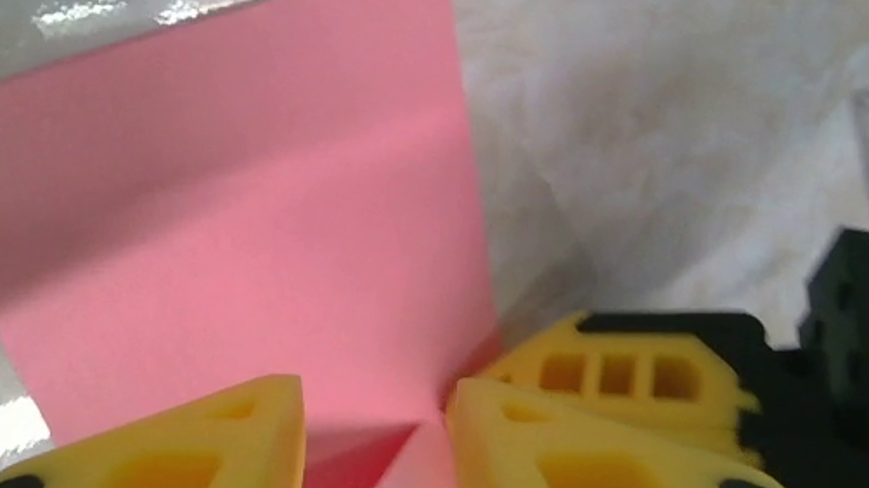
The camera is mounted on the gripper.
right shift needed to reach the pink paper sheet near column 180, row 213? (yes/no)
Answer:
No.
How far does the arm still need to advance before the fingertips are even with the pink paper sheet near column 180, row 213?
Answer:
3.2 cm.
For the pink paper sheet near column 180, row 213, give the up-or-down offset from the gripper's boresight in the wrist image.
Answer:
Up: 1.2 cm.
